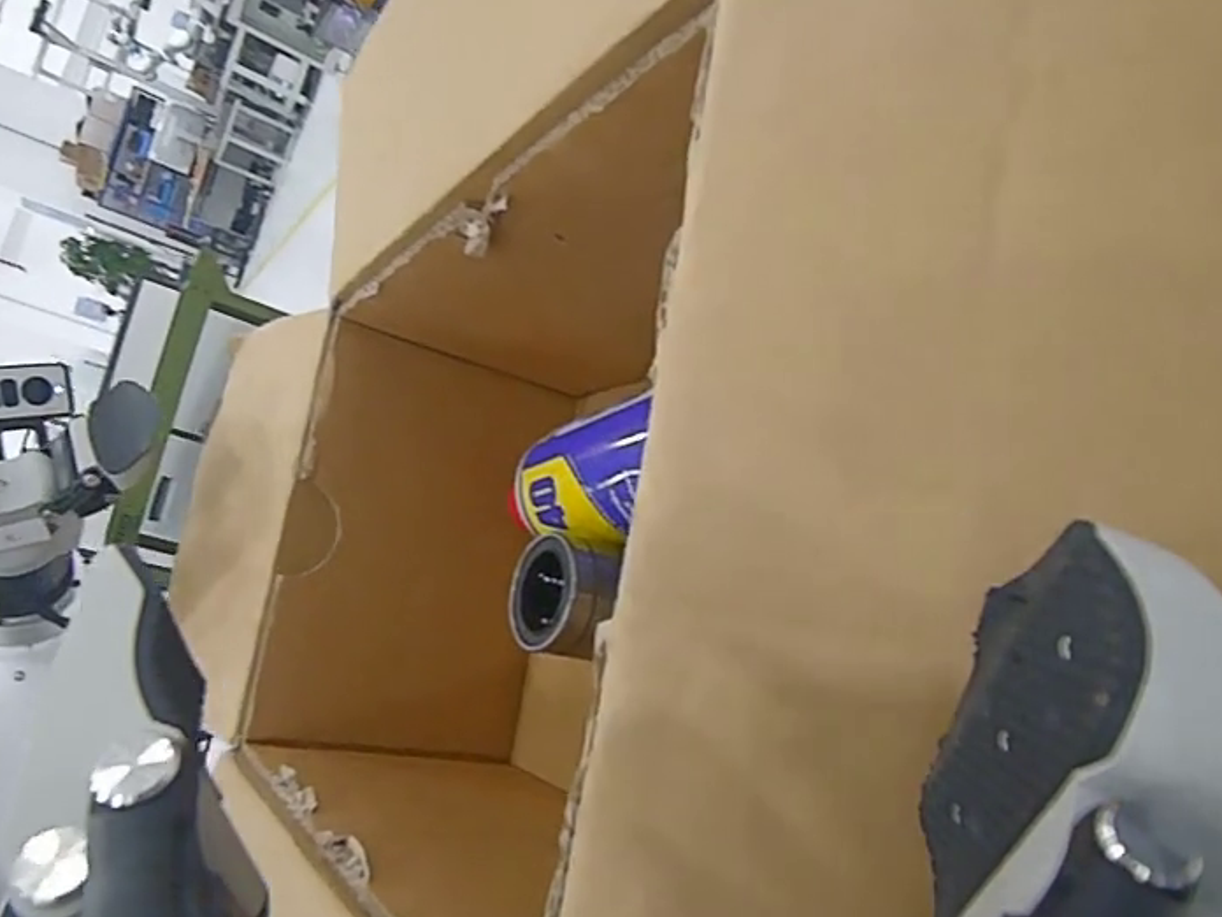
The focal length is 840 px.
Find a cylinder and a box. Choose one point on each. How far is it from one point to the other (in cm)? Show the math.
Cylinder: pixel (566, 589), depth ≈ 33.6 cm
Box: pixel (956, 253), depth ≈ 14.3 cm
Gap across the image ≈ 10.5 cm
Depth gap = 33.6 − 14.3 = 19.3 cm
Distance = √(gap across the image² + depth gap²) = √(10.5² + 19.3²) = 22.0 cm
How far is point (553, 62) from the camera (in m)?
0.237
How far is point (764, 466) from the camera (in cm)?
15.5
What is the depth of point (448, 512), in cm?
46.4
